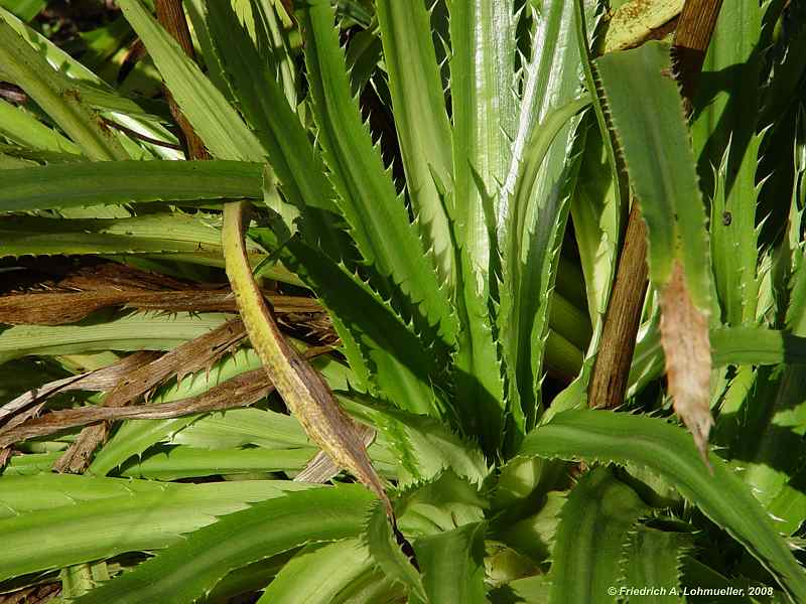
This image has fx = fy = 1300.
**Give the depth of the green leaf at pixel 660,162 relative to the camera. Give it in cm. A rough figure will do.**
Around 101 cm

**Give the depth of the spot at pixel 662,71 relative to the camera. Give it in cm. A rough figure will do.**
Around 109 cm

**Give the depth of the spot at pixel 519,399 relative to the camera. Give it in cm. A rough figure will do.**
Around 148 cm

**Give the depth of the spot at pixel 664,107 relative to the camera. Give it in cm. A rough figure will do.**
Around 106 cm

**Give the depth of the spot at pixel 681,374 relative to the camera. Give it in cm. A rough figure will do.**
Around 88 cm

